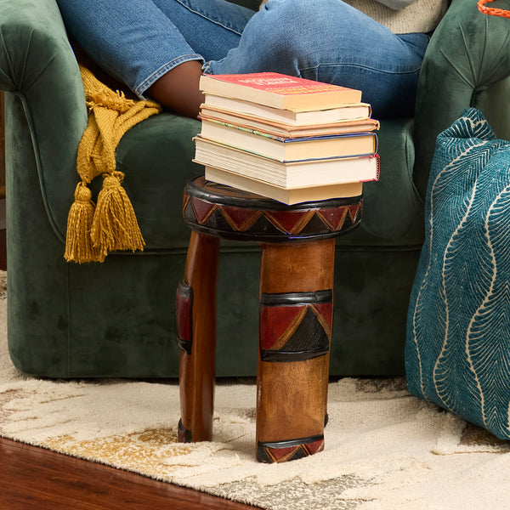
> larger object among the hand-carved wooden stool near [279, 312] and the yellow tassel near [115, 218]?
the hand-carved wooden stool
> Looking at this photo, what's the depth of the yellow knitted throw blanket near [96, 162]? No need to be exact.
roughly 1.8 metres
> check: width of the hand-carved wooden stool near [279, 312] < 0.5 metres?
yes
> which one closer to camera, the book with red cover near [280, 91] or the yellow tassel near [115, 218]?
the book with red cover
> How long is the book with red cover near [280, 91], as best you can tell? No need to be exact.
roughly 0.2 metres
